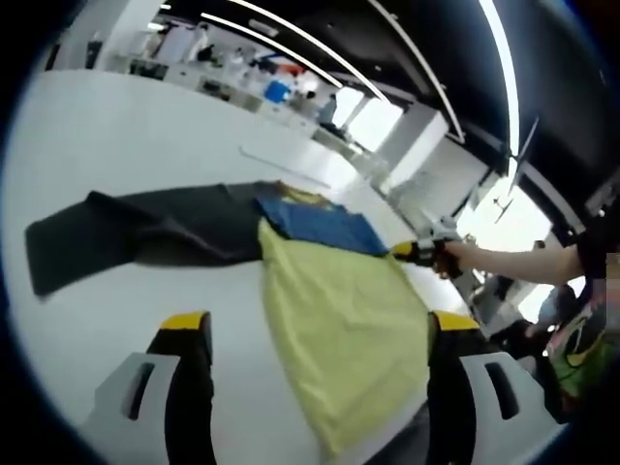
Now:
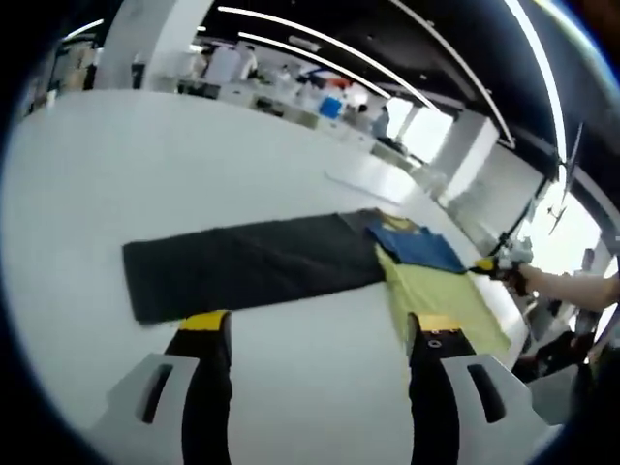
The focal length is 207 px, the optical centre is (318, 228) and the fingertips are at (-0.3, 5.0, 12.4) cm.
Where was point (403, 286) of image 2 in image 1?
[281, 264]
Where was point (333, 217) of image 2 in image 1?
[218, 187]
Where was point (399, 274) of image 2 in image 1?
[278, 251]
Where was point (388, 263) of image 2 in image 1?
[270, 238]
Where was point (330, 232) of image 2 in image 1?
[208, 203]
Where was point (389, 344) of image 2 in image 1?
[260, 326]
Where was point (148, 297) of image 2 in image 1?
[49, 271]
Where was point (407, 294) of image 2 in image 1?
[285, 274]
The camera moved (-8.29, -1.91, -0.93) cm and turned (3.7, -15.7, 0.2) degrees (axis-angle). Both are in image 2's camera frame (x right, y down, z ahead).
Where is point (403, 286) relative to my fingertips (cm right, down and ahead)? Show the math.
Same point in image 1: (281, 264)
Lens distortion: too large to triangulate
Depth by eye ~ 26.3 cm
Right of the camera ~ 11.9 cm
Down from the camera ~ 8.1 cm
Offset = (right, down, depth) - fingertips = (11.9, 8.1, 26.3) - (-0.3, 5.0, 12.4) = (12.2, 3.1, 13.9) cm
Between the fingers? no
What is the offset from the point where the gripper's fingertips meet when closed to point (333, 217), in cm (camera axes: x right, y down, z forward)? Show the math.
Same point in image 1: (218, 187)
Lens distortion: too large to triangulate
Depth by eye ~ 34.4 cm
Right of the camera = (x - centre x) * depth / focal length = (333 - 318) * 34.4 / 207 = 2.5 cm
Down from the camera = (y - centre y) * depth / focal length = (217 - 228) * 34.4 / 207 = -1.8 cm
Offset = (right, down, depth) - fingertips = (2.5, -1.8, 34.4) - (-0.3, 5.0, 12.4) = (2.8, -6.8, 22.0) cm
Between the fingers? no
